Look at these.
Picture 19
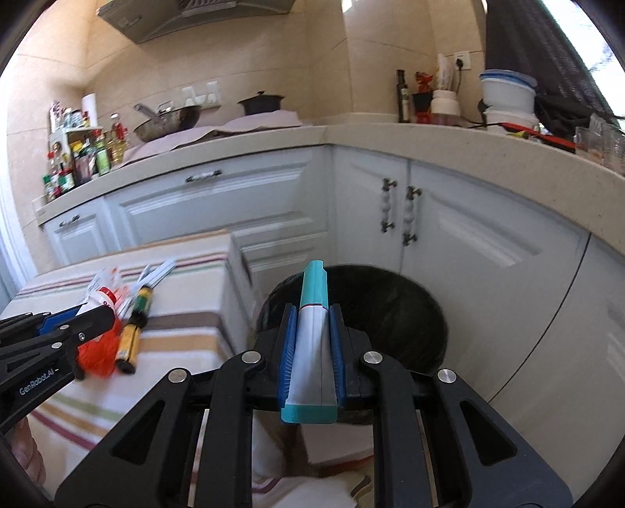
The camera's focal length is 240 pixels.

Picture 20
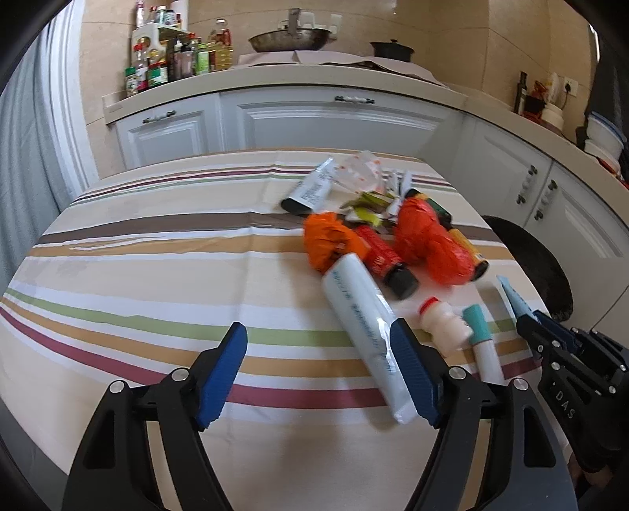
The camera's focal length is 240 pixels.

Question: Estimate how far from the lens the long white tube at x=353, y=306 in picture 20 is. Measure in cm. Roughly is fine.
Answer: 14 cm

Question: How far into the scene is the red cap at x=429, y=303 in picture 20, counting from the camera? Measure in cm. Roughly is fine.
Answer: 15 cm

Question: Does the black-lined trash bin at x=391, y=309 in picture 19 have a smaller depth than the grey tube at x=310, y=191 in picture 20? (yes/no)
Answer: no

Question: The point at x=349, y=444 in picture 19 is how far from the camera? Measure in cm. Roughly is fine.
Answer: 36 cm

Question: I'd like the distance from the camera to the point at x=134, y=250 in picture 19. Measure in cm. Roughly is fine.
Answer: 42 cm

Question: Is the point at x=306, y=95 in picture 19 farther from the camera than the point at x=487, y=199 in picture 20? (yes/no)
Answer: yes

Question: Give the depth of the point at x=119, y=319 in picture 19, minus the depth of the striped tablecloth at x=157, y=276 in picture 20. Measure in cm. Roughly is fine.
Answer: 4 cm

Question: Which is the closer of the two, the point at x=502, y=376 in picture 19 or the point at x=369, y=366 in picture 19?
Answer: the point at x=369, y=366 in picture 19

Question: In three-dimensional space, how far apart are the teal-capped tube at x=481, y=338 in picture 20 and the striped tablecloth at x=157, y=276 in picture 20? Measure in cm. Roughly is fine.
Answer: 26 cm

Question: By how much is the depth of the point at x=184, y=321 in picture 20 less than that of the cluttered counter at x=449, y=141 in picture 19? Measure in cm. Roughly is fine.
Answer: 11 cm

